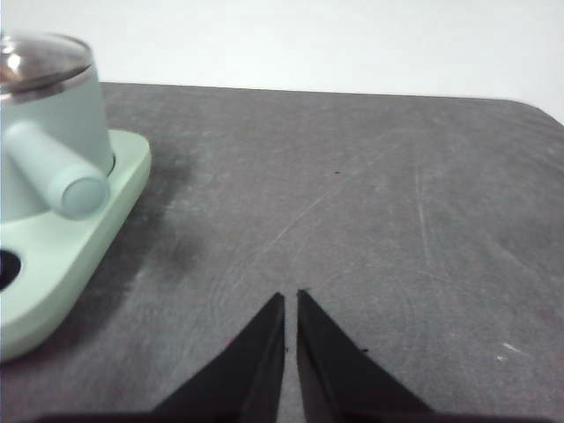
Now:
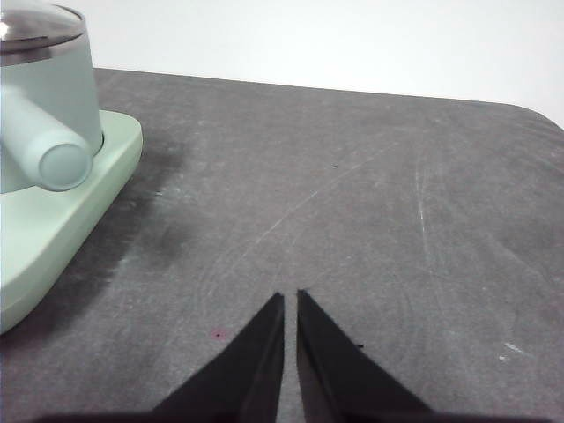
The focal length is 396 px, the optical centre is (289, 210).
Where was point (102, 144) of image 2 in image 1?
[114, 164]
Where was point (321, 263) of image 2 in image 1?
[325, 271]
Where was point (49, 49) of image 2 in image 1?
[62, 84]
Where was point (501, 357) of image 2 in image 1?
[499, 357]
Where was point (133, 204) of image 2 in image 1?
[145, 218]
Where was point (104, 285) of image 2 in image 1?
[123, 299]
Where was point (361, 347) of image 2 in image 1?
[366, 351]
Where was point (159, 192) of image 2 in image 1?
[168, 206]
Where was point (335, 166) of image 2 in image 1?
[336, 172]
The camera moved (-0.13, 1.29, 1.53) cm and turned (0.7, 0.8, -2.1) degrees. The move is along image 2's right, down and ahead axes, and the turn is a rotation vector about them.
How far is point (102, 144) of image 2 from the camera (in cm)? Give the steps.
In image 1: (114, 164)
Lens distortion: small
Without the rotation = (114, 164) rotated by (-0.7, -0.8, 2.1) degrees = (109, 162)
Shift in y = 162 - 144 = 18 px
Pixels from centre = 162 - 210 = -48 px
Depth = (focal length · move down - pixels from centre · move ahead) / shift = (396 · 1.29 - (-48) · 1.53) / 18 = (510.84 - (-73.44)) / 18 = 584.28 / 18 = 32.5 cm
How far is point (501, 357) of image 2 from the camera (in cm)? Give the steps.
In image 1: (499, 357)
Lens distortion: small
Without the rotation = (499, 357) rotated by (-0.7, -0.8, 2.1) degrees = (487, 369)
Shift in x = 487 - 501 = -14 px
Pixels from centre = 487 - 289 = 198 px
Depth = (focal length · move right - pixels from centre · move ahead) / shift = (396 · (-0.13) - 198 · 1.53) / (-14) = (-51.48 - 302.94) / (-14) = -354.42 / (-14) = 25.3 cm
